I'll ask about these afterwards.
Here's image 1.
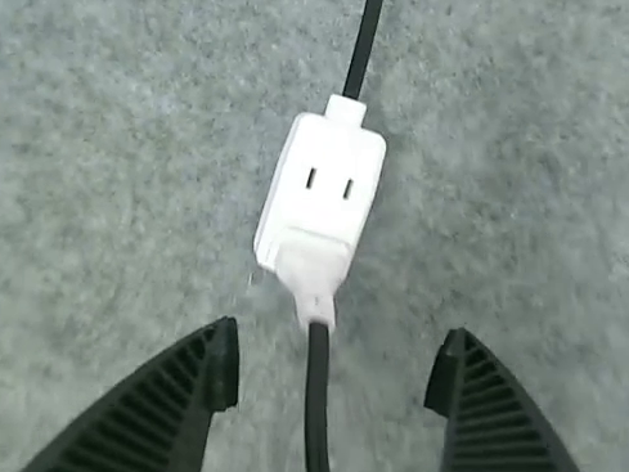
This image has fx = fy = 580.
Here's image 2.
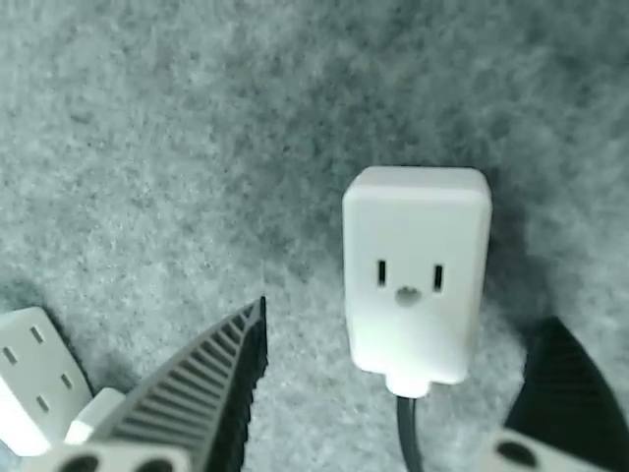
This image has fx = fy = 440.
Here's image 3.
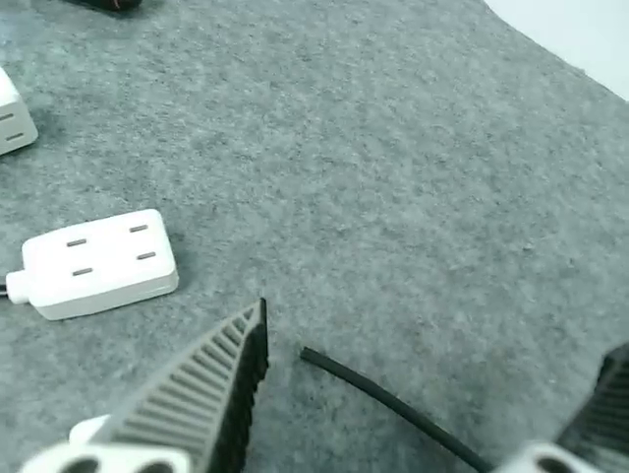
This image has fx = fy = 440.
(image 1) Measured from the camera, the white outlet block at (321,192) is 18 centimeters away.
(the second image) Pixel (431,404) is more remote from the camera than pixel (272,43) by 2 centimeters.
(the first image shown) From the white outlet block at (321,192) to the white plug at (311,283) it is 3 centimeters.
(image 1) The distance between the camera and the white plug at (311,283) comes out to 17 centimeters.
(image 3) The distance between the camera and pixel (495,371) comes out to 21 centimeters.
